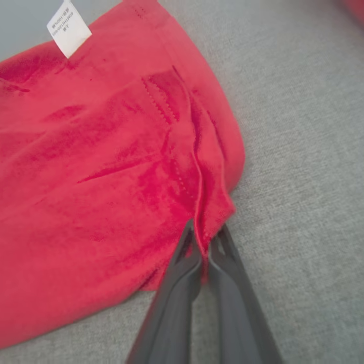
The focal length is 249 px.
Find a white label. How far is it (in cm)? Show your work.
Pixel: (68, 27)
Endpoints: (52, 38), (82, 18)
Size in pixels = sqrt((82 - 52)^2 + (38 - 18)^2) = 36 px
True size ≈ 2.5 cm
Depth = focal length * true size / size in pixels = 249 * 2.5 / 36 = 17.3 cm
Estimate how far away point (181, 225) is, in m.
0.103
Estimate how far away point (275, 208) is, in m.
0.099
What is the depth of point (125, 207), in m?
0.112
